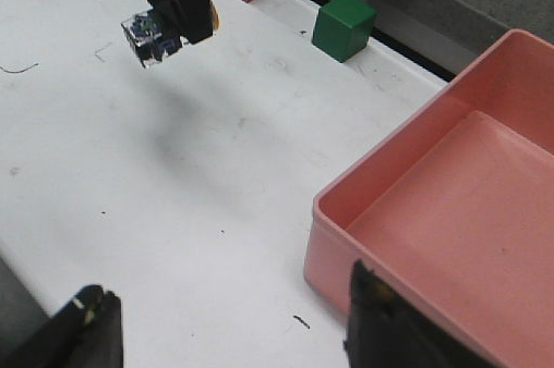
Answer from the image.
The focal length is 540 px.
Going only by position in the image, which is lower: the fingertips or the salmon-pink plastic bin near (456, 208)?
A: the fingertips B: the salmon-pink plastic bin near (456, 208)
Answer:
A
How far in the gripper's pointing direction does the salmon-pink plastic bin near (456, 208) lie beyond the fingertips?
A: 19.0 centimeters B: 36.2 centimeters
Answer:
B
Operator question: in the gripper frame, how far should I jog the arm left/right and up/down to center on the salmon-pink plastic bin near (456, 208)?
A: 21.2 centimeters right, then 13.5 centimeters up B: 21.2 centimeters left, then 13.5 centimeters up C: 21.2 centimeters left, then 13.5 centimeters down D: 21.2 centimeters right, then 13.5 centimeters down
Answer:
D
